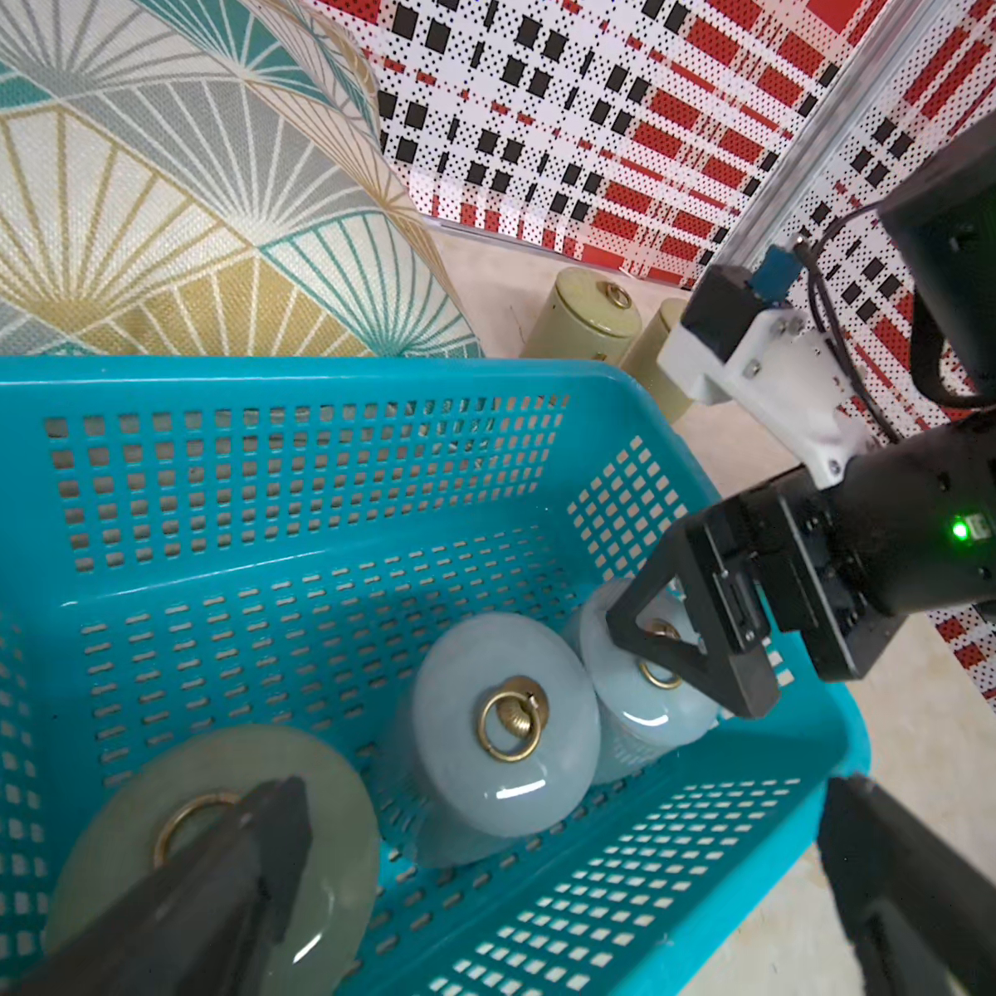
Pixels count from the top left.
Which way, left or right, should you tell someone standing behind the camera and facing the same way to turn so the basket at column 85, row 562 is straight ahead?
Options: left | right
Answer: left
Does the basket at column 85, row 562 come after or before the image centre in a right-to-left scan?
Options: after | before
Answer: after
